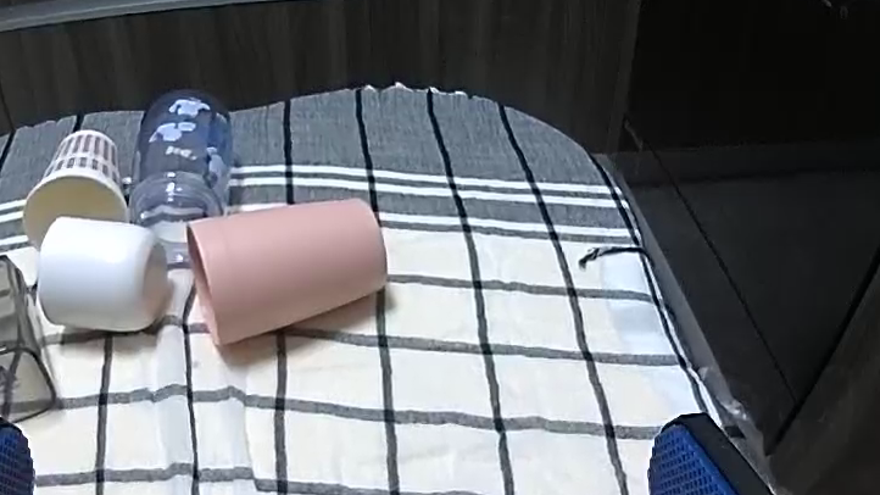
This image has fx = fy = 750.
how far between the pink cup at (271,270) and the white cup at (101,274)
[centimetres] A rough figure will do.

~10 centimetres

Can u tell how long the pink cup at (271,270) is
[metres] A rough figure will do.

~0.11 metres

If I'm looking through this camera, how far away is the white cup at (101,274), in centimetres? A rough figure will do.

~42 centimetres

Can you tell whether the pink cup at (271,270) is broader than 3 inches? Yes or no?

no

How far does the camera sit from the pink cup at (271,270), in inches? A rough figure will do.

~16 inches

